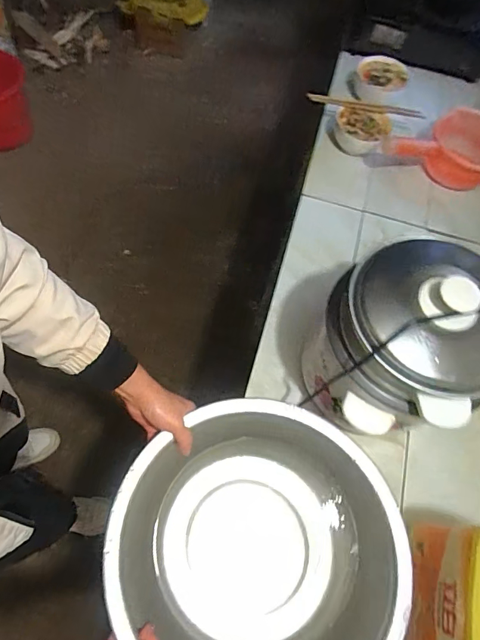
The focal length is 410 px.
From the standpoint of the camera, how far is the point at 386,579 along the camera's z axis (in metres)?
0.539

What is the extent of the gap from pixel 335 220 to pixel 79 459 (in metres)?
1.007

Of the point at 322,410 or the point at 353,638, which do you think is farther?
the point at 322,410

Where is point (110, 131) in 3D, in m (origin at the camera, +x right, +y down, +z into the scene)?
(-0.580, -0.825, 1.810)

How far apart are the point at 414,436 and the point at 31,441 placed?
1063 millimetres

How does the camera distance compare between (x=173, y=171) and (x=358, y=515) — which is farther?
(x=173, y=171)

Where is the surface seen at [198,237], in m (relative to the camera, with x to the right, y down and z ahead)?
(-0.177, -0.329, 1.664)

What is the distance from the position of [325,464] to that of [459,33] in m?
1.134

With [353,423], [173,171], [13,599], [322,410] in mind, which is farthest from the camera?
[173,171]

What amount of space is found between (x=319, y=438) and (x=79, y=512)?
2.883ft

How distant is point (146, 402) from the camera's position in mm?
536

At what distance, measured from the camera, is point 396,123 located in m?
0.983

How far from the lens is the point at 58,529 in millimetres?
1086

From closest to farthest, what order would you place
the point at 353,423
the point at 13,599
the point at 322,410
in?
the point at 353,423
the point at 322,410
the point at 13,599

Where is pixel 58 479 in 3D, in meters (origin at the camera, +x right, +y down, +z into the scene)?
(-0.556, 0.488, 1.168)

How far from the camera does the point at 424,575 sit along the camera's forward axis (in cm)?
55.5

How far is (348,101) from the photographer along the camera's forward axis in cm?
97.0

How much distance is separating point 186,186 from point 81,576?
142.5 cm

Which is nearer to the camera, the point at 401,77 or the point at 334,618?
the point at 334,618

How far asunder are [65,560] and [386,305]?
1.055 metres

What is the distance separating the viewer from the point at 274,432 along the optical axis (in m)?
0.624

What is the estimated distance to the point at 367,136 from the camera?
37.42 inches

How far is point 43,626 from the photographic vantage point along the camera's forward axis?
0.866 m
